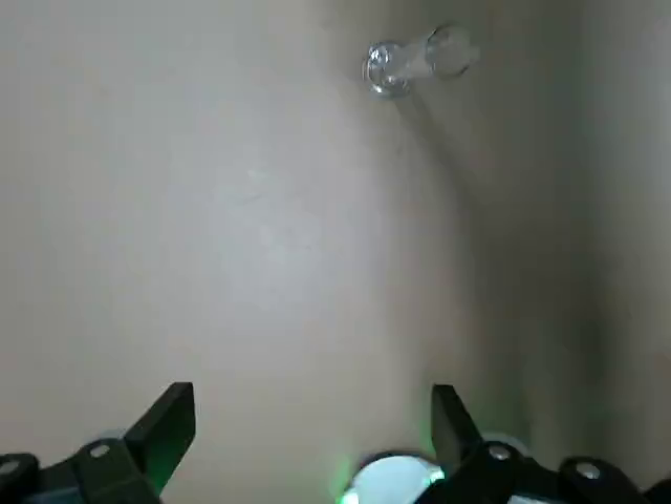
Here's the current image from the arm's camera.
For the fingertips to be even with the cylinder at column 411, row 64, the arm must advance 34.0 centimeters.
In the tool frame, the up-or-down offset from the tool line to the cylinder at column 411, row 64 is 23.1 centimeters up.
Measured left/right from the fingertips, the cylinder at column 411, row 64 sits 8.7 centimeters right.
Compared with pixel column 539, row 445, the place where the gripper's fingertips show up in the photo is higher.
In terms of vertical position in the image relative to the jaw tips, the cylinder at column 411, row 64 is further up.
